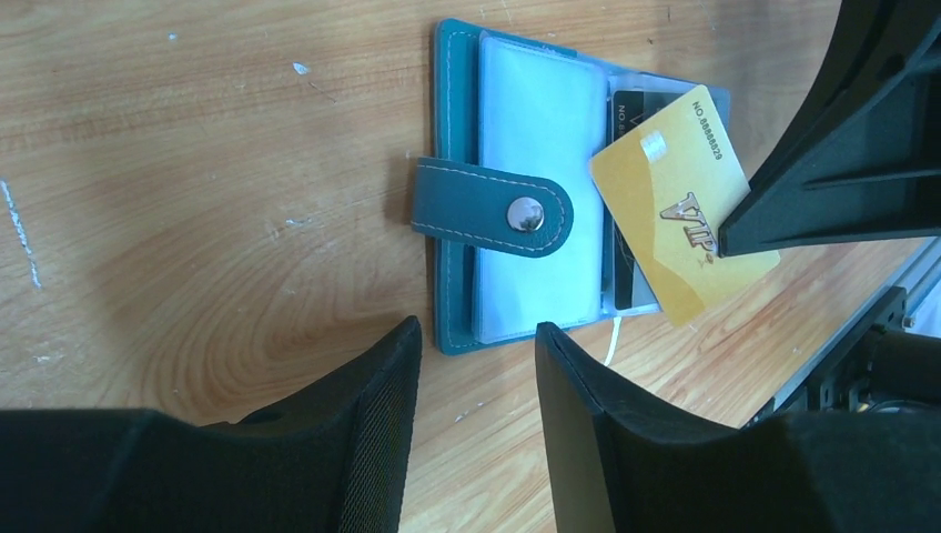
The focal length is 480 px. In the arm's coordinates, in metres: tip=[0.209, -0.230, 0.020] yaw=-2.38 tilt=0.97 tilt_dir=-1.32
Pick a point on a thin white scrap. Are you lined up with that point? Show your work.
Thin white scrap: at (11, 204)
Where the gripper would land, going straight down: (463, 327)
Gap right in the image ≈ -0.106 m
Gap up in the image ≈ 0.035 m
Image right, in the arm's axes = (cos(yaw), sin(yaw)) = (cos(-2.38), sin(-2.38)) = (-0.724, -0.690)
Image up, in the arm's axes = (-sin(yaw), cos(yaw)) = (0.690, -0.724)
Move = gap right × image right + gap up × image up = -0.106 × (-0.724, -0.690) + 0.035 × (0.690, -0.724) = (0.101, 0.048) m
Target = tip + move = (0.209, -0.230) + (0.101, 0.048) = (0.310, -0.182) m
Length of the move = √(0.101² + 0.048²) = 0.112 m
Lined up (within 0.02 m)? 0.112 ≥ 0.02, so no
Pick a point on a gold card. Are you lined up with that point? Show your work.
Gold card: at (671, 182)
Where the gripper would land, going straight down: (463, 327)
Gap right in the image ≈ 0.085 m
Gap up in the image ≈ 0.052 m
Image right, in the arm's axes = (cos(yaw), sin(yaw)) = (cos(-2.38), sin(-2.38)) = (-0.724, -0.690)
Image up, in the arm's axes = (-sin(yaw), cos(yaw)) = (0.690, -0.724)
Move = gap right × image right + gap up × image up = 0.085 × (-0.724, -0.690) + 0.052 × (0.690, -0.724) = (-0.026, -0.096) m
Target = tip + move = (0.209, -0.230) + (-0.026, -0.096) = (0.183, -0.326) m
Length of the move = √((-0.026)² + (-0.096)²) = 0.099 m
Lined up (within 0.02 m)? 0.099 ≥ 0.02, so no
